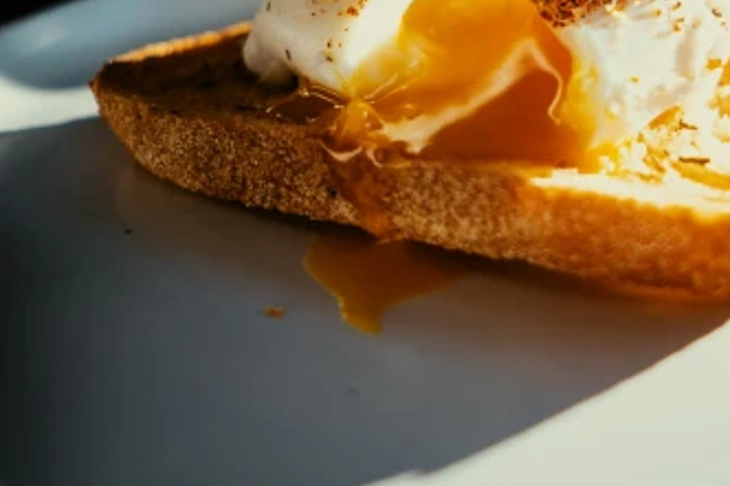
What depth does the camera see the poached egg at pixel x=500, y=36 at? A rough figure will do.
27 cm
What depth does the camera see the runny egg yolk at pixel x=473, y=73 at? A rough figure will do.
27 cm
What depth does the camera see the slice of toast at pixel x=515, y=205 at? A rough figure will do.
25 cm
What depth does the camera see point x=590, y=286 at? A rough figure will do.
26 cm
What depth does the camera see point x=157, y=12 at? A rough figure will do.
35 cm
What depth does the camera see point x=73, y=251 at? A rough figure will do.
27 cm
